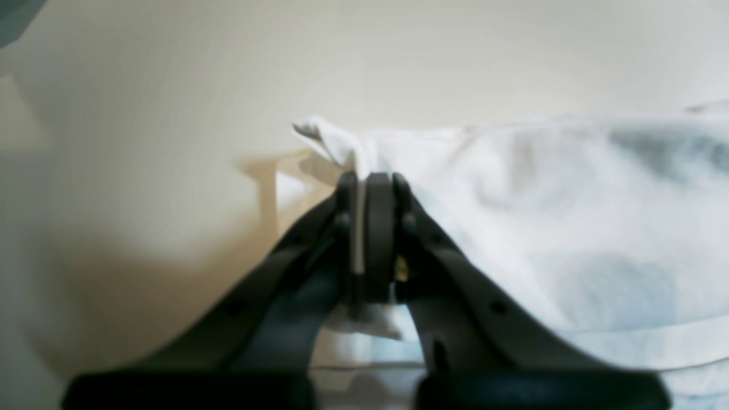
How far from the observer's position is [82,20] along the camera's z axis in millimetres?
188

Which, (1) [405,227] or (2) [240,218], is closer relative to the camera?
(1) [405,227]

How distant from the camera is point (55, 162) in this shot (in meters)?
0.189

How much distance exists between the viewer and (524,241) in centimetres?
13.7

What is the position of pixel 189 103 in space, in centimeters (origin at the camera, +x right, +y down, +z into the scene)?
(-10.2, -5.9, 17.4)

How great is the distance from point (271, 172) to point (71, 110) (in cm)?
14.1

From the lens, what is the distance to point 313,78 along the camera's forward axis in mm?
162

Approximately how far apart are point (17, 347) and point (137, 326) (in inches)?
3.71

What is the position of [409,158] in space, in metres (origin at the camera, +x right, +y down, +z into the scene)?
(0.018, -0.023, 0.142)

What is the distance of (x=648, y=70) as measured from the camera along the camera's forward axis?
0.477 feet

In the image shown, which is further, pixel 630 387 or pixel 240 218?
pixel 240 218

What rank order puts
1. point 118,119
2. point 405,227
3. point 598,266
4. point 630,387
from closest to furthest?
point 630,387, point 405,227, point 598,266, point 118,119

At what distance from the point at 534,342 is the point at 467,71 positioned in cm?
14.1

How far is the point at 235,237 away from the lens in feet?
0.544

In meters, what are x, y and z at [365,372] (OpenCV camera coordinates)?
(-0.002, 0.070, 0.131)

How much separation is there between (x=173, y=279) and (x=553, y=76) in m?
0.229

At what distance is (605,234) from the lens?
5.29 inches

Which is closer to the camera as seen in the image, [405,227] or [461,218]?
[405,227]

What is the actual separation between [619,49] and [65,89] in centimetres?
31.3

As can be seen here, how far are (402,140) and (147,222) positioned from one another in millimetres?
152

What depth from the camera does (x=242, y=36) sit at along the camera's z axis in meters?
0.168

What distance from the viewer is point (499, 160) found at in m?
0.140

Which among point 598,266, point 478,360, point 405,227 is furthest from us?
point 598,266
